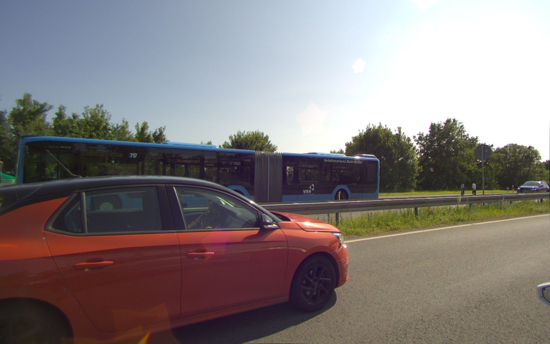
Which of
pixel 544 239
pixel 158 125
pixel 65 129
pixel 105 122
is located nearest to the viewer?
pixel 544 239

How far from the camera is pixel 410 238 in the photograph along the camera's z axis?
23.1 ft

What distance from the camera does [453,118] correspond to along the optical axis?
50.2m

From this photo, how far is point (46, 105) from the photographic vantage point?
19985 millimetres

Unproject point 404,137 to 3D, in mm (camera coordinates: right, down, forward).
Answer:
(20243, -5599, 44741)

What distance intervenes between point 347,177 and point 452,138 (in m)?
41.3

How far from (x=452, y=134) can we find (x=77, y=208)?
192 ft

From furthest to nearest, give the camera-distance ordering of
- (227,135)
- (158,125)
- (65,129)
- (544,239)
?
(227,135), (158,125), (65,129), (544,239)

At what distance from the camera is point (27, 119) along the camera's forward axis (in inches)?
755

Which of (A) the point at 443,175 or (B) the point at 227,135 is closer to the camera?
(B) the point at 227,135

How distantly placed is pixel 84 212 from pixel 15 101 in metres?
22.5

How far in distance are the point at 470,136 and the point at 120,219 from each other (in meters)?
70.3

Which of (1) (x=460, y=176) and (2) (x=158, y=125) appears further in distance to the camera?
(1) (x=460, y=176)

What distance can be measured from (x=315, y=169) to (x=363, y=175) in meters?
3.43

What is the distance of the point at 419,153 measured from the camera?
5258cm

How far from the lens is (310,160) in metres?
15.7

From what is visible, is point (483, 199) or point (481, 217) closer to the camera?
point (481, 217)

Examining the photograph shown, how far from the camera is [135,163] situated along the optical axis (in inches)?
523

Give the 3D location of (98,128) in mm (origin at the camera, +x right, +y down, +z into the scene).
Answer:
(-14924, -3650, 23552)

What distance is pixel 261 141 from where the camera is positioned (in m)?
39.7

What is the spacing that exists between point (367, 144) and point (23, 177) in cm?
3983

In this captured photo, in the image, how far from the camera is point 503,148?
197 feet

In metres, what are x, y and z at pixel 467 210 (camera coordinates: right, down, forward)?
(7.61, 1.38, 11.25)
